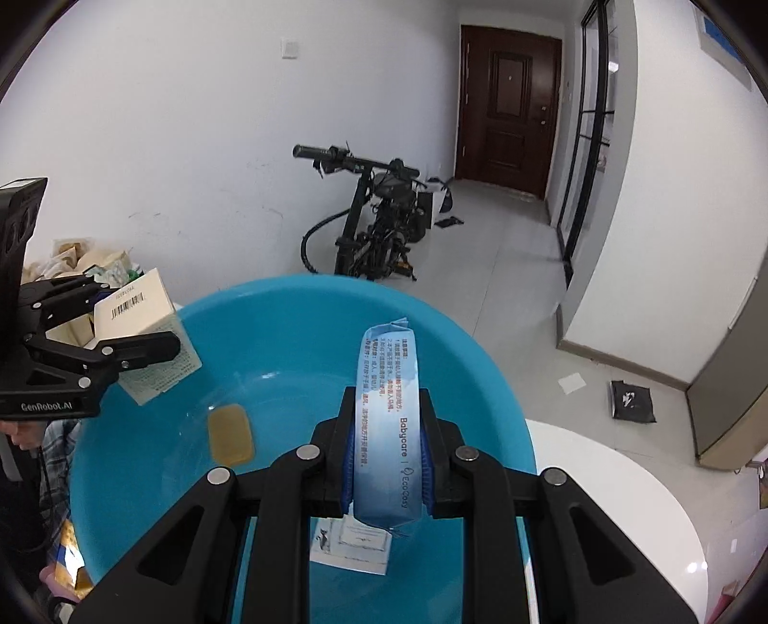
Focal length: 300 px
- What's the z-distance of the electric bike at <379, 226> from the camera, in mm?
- 1286mm
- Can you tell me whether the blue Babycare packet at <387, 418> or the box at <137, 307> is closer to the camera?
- the blue Babycare packet
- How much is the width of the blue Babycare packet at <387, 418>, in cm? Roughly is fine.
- 2cm
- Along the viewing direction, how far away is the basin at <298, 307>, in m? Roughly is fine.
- 0.28m
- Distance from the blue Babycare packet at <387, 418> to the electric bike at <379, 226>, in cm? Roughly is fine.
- 128cm
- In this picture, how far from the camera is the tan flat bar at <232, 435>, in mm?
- 240mm
